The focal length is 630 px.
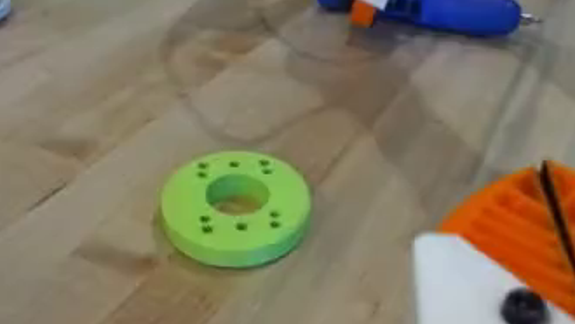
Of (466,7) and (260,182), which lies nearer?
(260,182)

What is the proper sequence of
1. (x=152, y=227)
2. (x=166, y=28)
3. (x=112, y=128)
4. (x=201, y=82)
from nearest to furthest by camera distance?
(x=152, y=227) → (x=112, y=128) → (x=201, y=82) → (x=166, y=28)

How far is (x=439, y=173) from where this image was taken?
45.1 centimetres

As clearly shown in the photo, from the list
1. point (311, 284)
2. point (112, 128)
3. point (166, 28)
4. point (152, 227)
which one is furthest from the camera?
point (166, 28)

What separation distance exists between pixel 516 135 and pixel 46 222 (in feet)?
1.129

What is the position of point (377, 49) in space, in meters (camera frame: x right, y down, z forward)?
(0.084, -0.106, 0.590)

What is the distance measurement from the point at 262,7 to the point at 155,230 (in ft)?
1.048

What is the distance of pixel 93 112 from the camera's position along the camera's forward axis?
48.5cm

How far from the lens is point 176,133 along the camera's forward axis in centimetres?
47.1

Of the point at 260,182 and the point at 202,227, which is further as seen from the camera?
the point at 260,182

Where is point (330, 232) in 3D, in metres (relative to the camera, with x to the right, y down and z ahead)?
(0.027, 0.044, 0.398)

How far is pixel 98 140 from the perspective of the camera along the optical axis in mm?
459

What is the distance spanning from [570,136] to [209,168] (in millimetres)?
295

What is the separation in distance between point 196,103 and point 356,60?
15.7 cm

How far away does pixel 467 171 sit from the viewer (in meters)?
0.454

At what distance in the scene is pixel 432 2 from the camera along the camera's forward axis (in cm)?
60.1

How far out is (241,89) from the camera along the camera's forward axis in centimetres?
52.1

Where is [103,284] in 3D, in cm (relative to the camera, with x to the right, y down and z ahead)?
(-9.7, 6.6, 36.0)

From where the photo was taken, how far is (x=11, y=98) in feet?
1.618

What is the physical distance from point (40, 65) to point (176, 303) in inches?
10.56

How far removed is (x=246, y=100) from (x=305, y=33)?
0.130 metres

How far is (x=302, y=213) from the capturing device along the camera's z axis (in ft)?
1.263

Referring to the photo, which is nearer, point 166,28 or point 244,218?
point 244,218
